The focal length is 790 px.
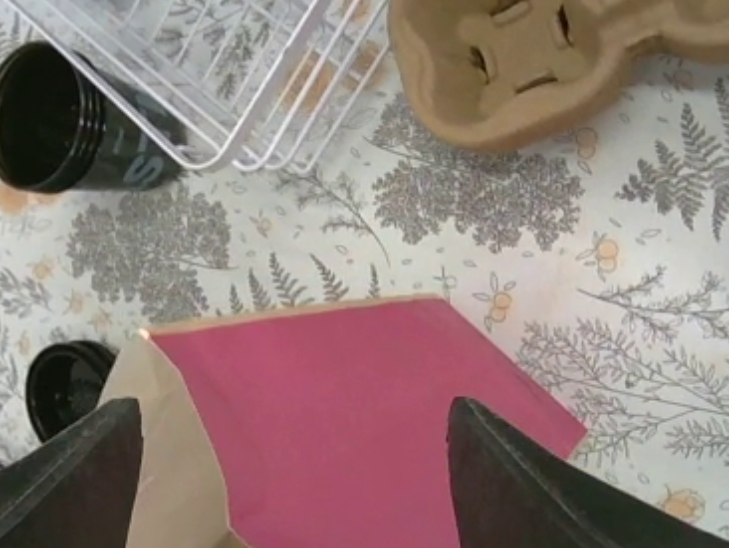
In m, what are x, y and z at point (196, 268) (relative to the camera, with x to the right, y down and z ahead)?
(-0.116, -0.004, 0.534)

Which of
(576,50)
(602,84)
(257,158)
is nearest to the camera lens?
(602,84)

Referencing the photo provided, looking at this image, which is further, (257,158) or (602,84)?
(257,158)

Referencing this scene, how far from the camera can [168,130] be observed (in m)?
0.518

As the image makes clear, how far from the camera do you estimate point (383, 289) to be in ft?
1.547

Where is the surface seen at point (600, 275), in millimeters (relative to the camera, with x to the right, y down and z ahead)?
(121, 2, 417)

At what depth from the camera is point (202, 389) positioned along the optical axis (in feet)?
0.693

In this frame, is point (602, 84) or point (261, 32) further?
point (261, 32)

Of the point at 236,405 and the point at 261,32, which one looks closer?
the point at 236,405

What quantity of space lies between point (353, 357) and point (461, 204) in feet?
0.608

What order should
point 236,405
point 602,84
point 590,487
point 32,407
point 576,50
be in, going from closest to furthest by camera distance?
point 590,487 < point 236,405 < point 602,84 < point 576,50 < point 32,407

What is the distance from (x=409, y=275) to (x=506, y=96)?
115 millimetres

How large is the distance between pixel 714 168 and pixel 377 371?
0.695 feet

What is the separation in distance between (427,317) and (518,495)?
289mm

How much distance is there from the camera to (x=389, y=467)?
243 millimetres

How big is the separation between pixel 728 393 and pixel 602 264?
87 mm

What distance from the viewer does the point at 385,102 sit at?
475 mm

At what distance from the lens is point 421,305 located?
1.316ft

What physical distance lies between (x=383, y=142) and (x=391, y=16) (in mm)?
90

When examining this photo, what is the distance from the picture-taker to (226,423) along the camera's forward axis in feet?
0.689

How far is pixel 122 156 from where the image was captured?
47.5 cm

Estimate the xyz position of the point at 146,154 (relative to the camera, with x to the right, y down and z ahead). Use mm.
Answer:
(-140, -77, 497)

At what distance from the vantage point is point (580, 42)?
1.280ft
